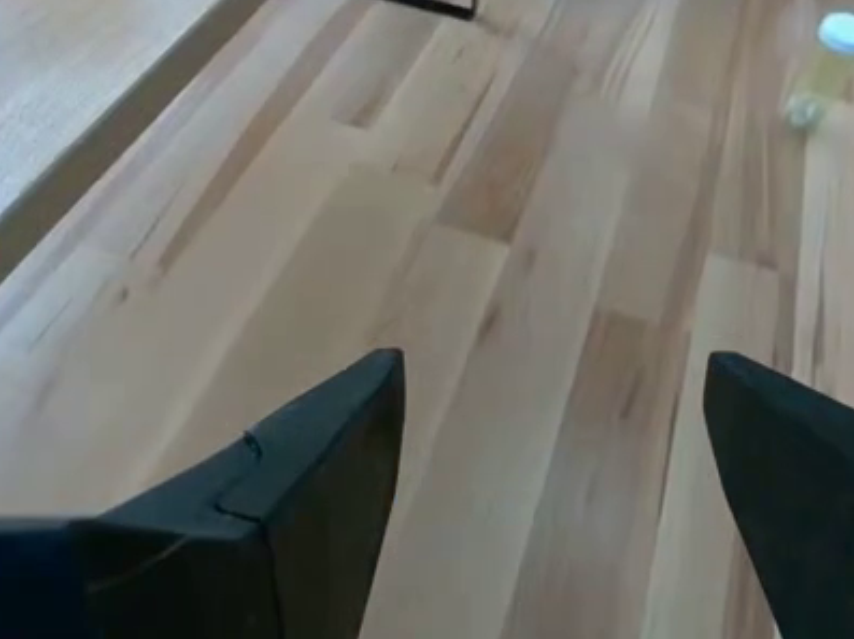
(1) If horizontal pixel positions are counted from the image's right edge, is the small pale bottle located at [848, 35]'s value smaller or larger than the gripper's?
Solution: Smaller
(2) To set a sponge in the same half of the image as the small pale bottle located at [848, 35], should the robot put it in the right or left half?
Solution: Right
